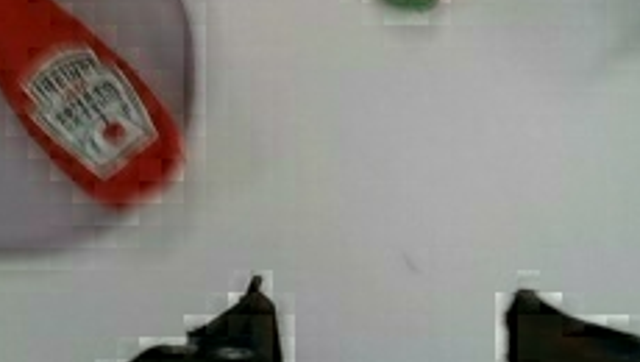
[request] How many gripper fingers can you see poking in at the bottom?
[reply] Two fingers
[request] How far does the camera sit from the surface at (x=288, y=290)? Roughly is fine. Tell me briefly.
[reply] Depth: 0.55 meters.
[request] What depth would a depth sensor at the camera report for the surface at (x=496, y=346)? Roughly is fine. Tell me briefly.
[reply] It's about 0.56 meters away.
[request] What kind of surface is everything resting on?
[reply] It's a plain, smooth, pale grey or whitish surface.
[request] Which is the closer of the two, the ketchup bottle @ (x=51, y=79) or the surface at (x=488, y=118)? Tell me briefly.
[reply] the ketchup bottle @ (x=51, y=79)
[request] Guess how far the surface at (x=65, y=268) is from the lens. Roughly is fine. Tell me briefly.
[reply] Its depth is about 0.55 meters.
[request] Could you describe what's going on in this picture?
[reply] A red ketchup bottle with a pale label lies on a round, greyish-purple plate at the upper left. Two dark gripper fingers reach in from the bottom edge, and a bit of something green peeks in at the top. The middle of the scene is mostly empty, and the picture is rather blurry.
